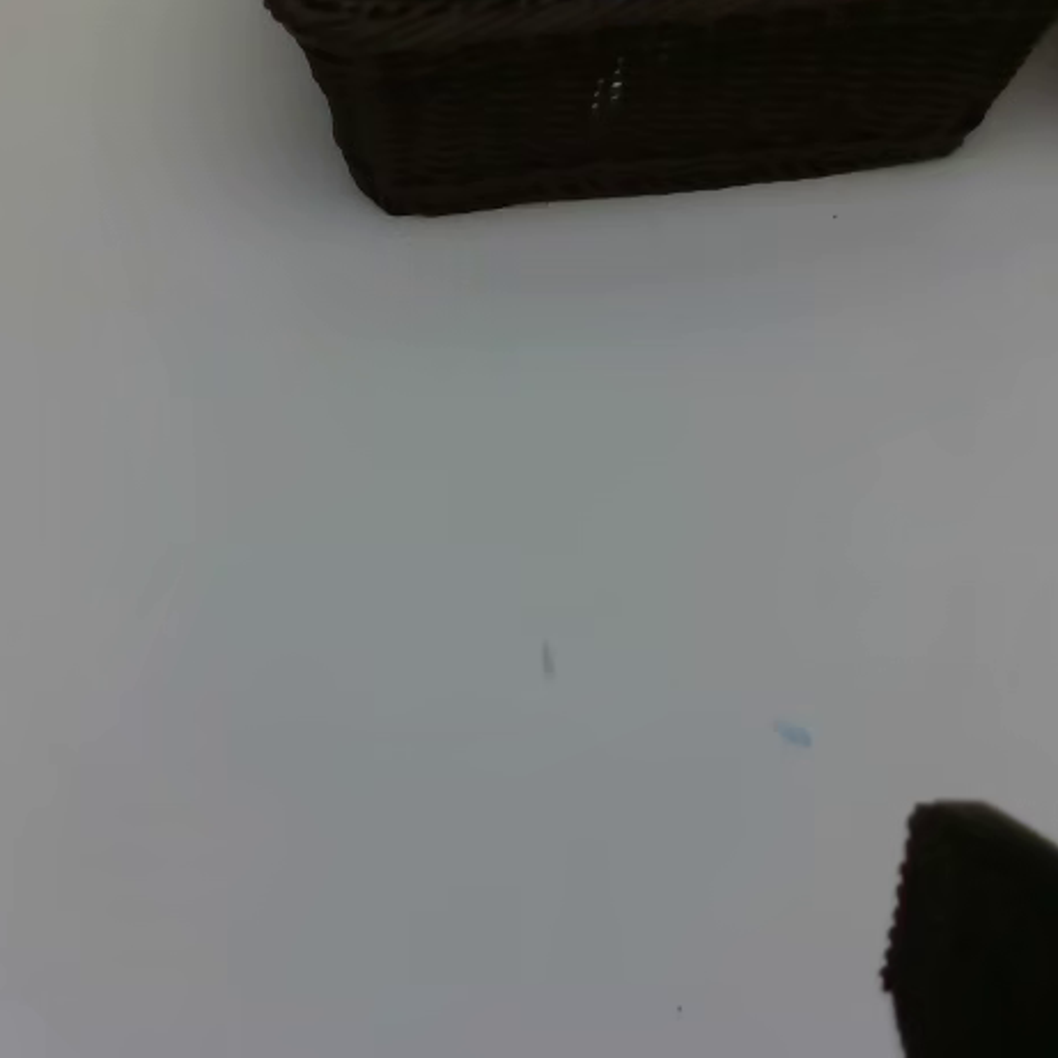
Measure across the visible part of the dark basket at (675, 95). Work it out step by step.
True span ≈ 25.1 cm
Edge pixels: (320, 86), (1006, 86)
Span in the image = 1006 - 320 = 686 px
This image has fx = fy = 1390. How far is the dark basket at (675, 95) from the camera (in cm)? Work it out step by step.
Depth = focal length × true span / span in the image = 1390 × 25.1 / 686 = 50.9 cm
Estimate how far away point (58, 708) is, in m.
0.424
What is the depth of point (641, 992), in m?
0.371
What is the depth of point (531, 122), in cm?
50.6
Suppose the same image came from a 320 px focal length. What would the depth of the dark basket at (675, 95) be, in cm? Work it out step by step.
Depth = focal length × true span / span in the image = 320 × 25.1 / 686 = 11.7 cm
